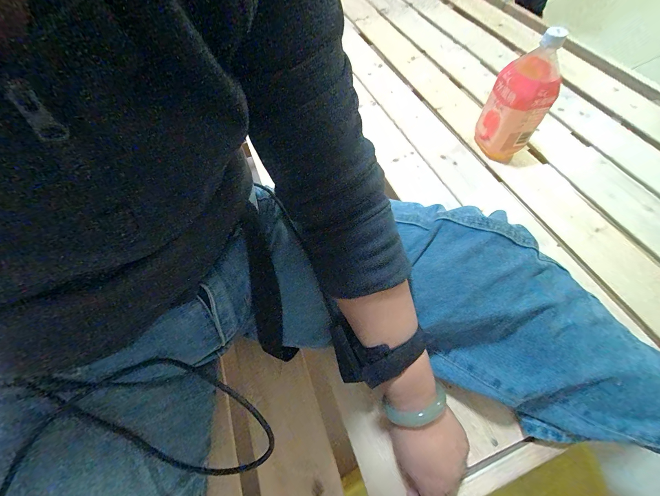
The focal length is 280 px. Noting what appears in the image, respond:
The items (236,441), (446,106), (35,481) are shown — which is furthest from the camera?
(446,106)

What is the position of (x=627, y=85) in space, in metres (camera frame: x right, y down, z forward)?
(0.717, -0.391, 0.676)

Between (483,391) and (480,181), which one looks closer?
(483,391)

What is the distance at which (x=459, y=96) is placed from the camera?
627 millimetres

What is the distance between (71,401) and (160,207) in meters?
0.20

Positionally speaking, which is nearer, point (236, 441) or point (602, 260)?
point (236, 441)

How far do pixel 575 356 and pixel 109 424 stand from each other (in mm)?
471

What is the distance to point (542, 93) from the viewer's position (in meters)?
0.45

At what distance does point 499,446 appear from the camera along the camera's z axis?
34.2cm

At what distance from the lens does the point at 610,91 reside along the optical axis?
0.70 m

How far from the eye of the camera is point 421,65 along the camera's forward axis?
73.8 centimetres

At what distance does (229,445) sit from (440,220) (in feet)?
1.27

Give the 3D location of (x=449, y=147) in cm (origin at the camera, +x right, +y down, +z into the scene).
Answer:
(25.5, -21.6, 59.9)

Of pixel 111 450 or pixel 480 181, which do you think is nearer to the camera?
pixel 111 450

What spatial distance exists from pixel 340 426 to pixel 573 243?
515mm

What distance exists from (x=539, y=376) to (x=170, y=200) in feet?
1.46

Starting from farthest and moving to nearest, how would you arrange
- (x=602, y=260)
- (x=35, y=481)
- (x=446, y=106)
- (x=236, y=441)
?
(x=446, y=106) > (x=602, y=260) > (x=236, y=441) > (x=35, y=481)

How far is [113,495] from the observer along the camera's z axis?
25.1 centimetres

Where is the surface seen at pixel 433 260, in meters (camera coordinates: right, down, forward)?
(0.114, 0.014, 0.308)

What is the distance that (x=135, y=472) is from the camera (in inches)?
10.40

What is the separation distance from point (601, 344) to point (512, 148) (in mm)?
406

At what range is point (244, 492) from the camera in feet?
1.11

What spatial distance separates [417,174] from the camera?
58.2cm
